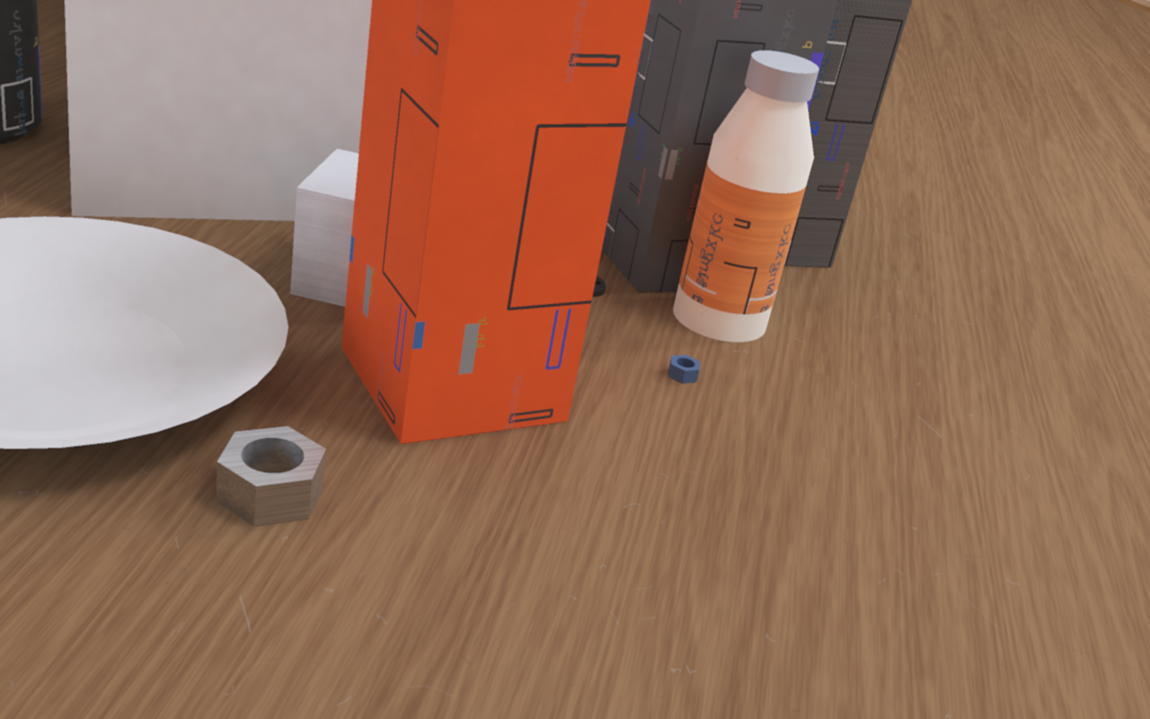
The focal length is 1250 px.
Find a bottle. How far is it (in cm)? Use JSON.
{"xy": [749, 202], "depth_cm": 55.7}
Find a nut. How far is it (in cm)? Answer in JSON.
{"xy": [267, 490], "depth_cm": 41.2}
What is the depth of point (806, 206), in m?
0.662
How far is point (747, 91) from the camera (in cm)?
55.4
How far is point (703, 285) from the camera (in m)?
0.583
